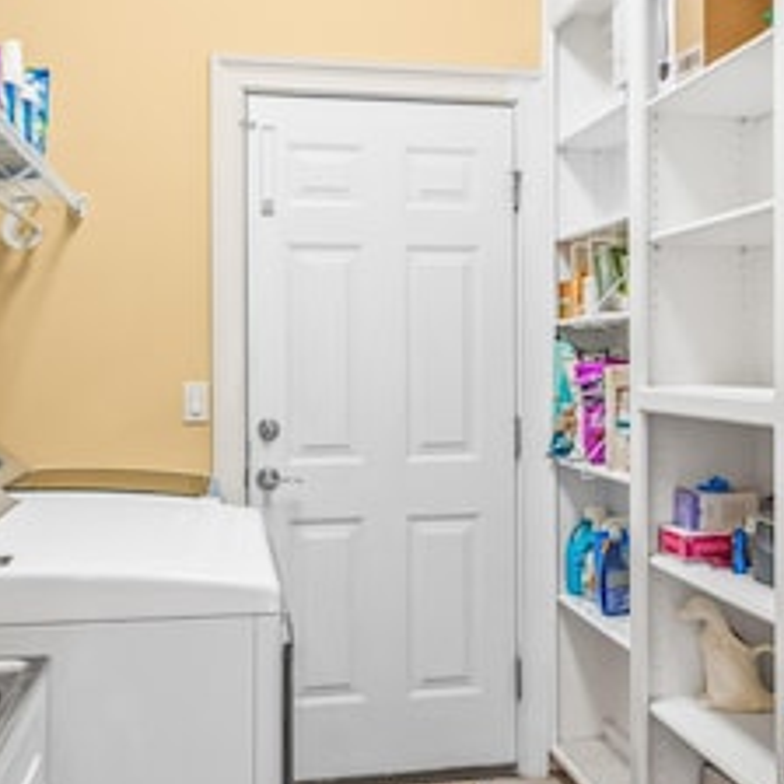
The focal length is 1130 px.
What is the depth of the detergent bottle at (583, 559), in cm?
325.1
